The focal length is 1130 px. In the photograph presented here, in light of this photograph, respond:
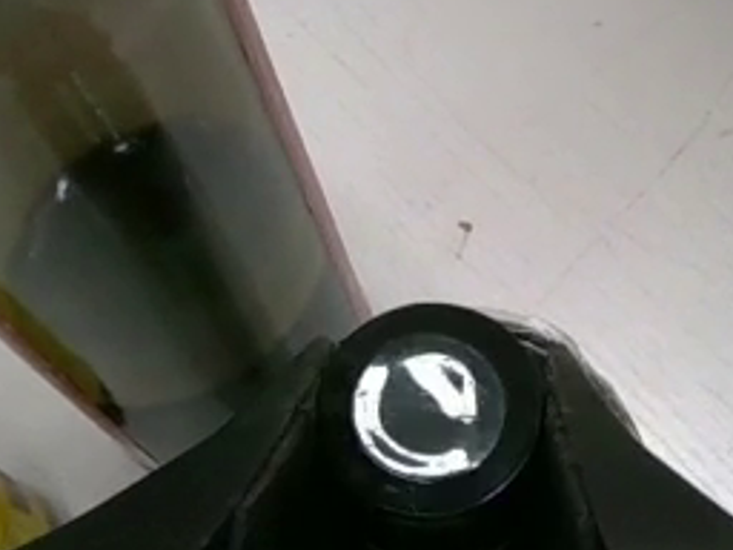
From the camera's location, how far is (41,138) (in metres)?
0.141

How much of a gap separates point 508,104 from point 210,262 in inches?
5.96

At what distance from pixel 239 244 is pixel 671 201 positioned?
145 millimetres

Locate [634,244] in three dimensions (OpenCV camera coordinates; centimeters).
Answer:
(6.9, -0.8, 28.3)

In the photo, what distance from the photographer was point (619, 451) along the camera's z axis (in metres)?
0.104

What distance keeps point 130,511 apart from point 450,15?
10.08 inches

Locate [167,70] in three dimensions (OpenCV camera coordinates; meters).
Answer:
(-0.025, -0.026, 0.146)

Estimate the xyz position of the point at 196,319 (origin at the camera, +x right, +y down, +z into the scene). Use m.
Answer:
(-0.028, 0.007, 0.189)

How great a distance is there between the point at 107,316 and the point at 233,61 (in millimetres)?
46

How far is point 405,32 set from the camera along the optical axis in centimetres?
32.6

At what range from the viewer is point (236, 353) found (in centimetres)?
20.4

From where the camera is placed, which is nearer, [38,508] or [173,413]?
[173,413]

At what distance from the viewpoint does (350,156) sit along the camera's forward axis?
310mm

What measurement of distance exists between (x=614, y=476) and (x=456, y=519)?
0.025m

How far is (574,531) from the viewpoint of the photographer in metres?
0.085

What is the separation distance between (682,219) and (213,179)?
0.157 m

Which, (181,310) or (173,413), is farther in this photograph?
(173,413)

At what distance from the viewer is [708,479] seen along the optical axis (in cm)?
25.3

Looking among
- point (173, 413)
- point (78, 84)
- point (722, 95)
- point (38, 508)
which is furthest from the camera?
point (722, 95)

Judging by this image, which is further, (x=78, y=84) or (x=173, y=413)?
(x=173, y=413)

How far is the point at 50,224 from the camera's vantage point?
15.6 centimetres

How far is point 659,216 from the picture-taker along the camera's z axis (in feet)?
0.936

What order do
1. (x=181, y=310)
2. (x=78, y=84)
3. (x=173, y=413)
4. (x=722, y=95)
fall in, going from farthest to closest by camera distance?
(x=722, y=95)
(x=173, y=413)
(x=181, y=310)
(x=78, y=84)
